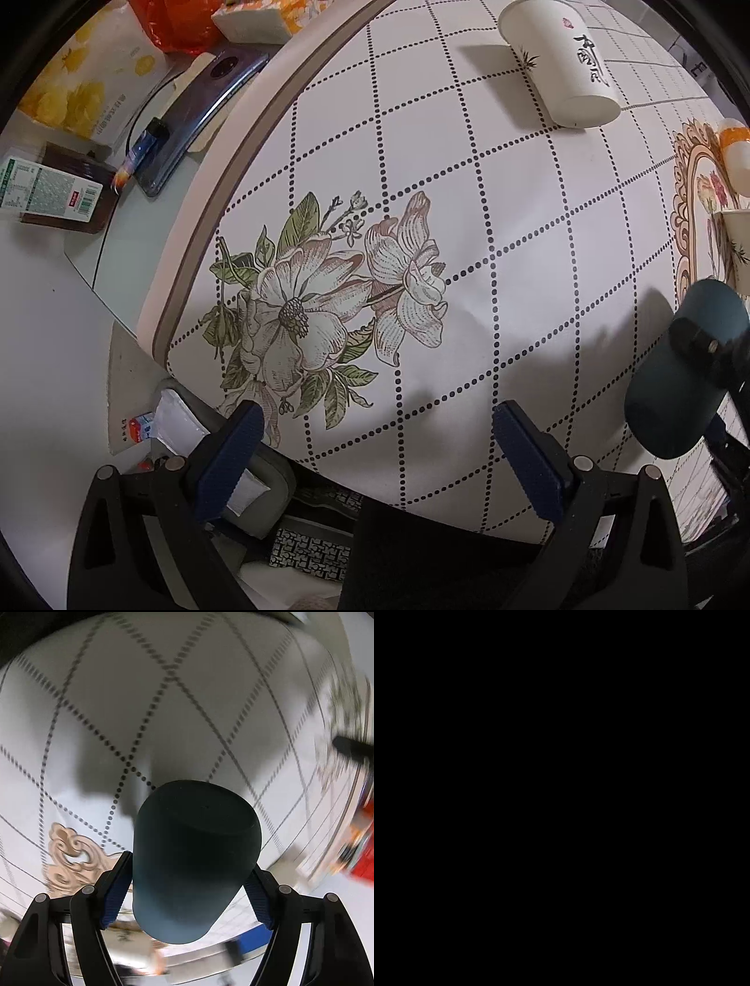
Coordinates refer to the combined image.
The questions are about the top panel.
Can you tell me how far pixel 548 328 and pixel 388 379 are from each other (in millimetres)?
98

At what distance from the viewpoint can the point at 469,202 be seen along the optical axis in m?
0.147

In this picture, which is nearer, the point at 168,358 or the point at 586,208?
the point at 586,208

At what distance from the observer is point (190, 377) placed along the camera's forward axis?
0.564ft

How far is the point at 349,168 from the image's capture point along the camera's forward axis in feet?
0.504

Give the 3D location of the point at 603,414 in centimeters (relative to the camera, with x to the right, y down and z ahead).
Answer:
(15.4, 6.5, 14.3)

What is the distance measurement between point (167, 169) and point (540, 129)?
278 millimetres

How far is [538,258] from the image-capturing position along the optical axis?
144mm

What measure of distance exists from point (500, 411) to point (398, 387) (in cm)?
6.4

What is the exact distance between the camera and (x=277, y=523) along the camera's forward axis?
528mm

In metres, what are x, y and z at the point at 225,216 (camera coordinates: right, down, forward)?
(-0.100, -0.067, 0.164)

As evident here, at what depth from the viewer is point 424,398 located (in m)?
0.155

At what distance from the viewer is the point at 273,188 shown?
0.159m

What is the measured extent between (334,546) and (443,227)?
0.666 metres

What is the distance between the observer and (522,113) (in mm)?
138

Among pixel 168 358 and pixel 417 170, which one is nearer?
pixel 417 170

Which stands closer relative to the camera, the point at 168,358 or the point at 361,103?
the point at 361,103

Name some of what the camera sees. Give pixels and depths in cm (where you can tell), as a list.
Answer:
- phone (202, 113): 15.6 cm
- red bag (172, 23)
- printed flower (324, 300): 15.9 cm
- white tablecloth (469, 187): 14.6 cm
- white paper cup (562, 69)
